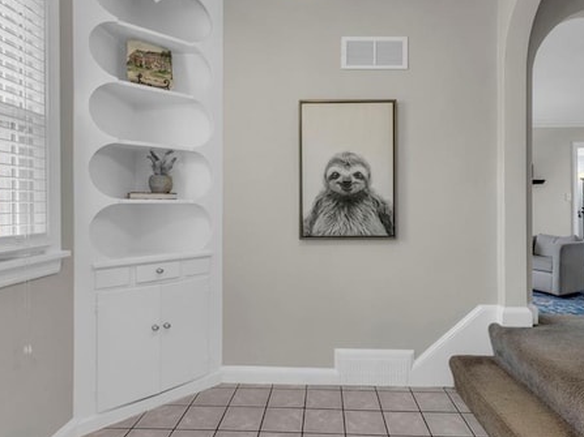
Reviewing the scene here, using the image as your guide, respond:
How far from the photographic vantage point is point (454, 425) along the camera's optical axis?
2.09 m

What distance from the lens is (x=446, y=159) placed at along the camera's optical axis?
2470 millimetres

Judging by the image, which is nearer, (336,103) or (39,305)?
(39,305)

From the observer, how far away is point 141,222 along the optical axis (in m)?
2.64

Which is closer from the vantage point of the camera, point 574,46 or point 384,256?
point 384,256

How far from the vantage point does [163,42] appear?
2.40 m

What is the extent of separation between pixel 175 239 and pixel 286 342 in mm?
1011

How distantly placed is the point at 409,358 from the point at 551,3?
8.30 ft

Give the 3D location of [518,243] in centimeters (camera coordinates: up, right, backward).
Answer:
(-16, 144, -236)

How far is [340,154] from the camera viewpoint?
2.49m

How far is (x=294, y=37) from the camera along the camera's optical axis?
2.51 m

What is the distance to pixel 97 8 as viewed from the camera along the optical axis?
211 centimetres

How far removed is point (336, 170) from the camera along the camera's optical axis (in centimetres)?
250

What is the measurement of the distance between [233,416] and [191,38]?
7.83 ft

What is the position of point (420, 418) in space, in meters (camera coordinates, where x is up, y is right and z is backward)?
(-1.12, 0.73, -2.18)

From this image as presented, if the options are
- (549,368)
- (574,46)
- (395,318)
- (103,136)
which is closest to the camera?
(549,368)

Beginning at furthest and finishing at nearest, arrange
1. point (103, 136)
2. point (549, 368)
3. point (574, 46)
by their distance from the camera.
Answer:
point (574, 46) → point (103, 136) → point (549, 368)

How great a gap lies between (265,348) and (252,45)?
6.66 feet

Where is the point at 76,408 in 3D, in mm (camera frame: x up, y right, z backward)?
(-981, -1105, -2138)

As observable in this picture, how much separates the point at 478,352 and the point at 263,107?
216 cm

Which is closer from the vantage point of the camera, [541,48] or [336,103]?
[336,103]

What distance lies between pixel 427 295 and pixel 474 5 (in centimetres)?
194

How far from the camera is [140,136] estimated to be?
103 inches
